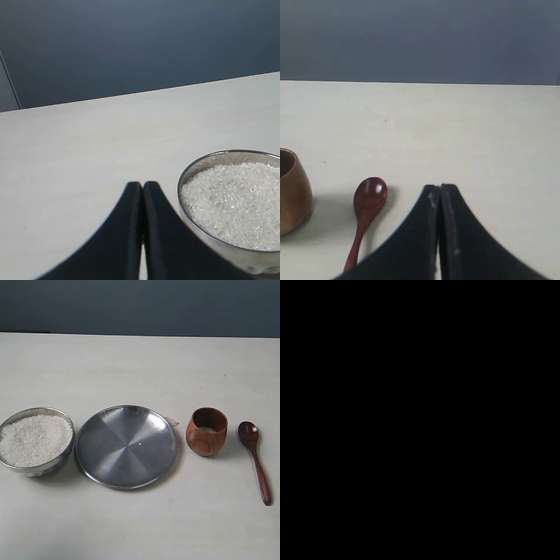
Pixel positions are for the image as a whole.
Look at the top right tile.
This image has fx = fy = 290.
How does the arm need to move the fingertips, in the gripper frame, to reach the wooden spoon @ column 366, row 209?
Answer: Left 8.7 cm, down 13.7 cm, forward 18.6 cm
